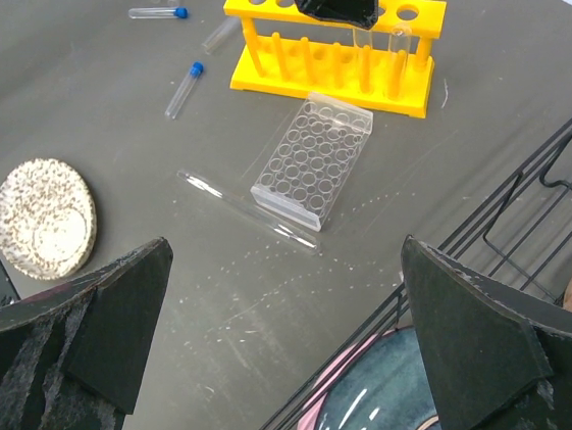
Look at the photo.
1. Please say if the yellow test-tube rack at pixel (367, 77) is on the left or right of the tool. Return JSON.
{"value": "right"}
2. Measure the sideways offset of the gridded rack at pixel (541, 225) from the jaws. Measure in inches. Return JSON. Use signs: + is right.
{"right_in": 10}
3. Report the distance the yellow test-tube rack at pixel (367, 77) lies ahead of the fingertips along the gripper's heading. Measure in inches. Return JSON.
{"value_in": 12}
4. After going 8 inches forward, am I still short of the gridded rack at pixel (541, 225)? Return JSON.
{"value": false}
